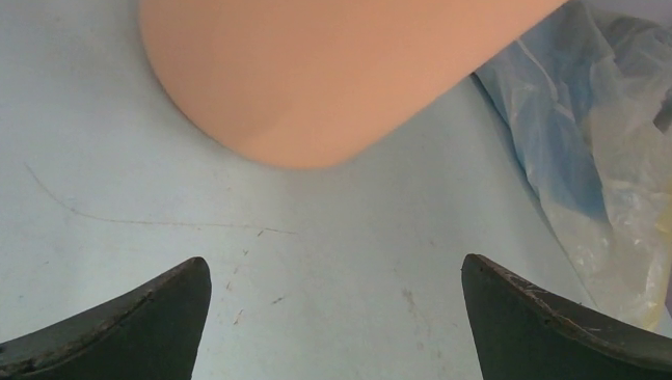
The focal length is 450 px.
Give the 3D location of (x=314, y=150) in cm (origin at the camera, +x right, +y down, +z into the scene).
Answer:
(-1.5, -2.7, 31.1)

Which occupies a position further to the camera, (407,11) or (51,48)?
(51,48)

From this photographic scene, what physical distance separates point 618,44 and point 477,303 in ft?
1.941

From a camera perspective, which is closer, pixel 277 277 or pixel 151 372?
pixel 151 372

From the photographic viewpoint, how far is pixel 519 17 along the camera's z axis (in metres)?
0.224

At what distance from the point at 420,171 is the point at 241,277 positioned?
0.240 metres

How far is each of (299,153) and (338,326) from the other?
0.123 metres

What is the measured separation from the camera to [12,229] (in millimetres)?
216

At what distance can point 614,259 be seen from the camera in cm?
51.2

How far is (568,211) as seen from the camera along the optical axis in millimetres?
540

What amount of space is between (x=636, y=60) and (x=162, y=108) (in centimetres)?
54.9

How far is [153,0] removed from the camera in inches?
10.98

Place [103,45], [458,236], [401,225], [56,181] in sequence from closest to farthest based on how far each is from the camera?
[56,181] < [103,45] < [401,225] < [458,236]

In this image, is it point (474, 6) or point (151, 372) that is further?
point (474, 6)

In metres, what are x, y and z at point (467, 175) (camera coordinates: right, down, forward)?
(0.151, -0.016, 0.511)

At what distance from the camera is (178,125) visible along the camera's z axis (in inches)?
11.97

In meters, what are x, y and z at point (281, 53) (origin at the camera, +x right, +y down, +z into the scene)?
(-0.029, -0.073, 0.242)

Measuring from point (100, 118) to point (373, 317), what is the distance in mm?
227

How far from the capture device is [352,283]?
33.2cm

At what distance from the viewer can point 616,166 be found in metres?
0.475

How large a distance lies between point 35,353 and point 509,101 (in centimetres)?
61.0

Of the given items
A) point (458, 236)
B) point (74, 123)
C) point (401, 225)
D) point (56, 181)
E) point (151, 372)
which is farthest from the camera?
point (458, 236)

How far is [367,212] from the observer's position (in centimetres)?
37.9
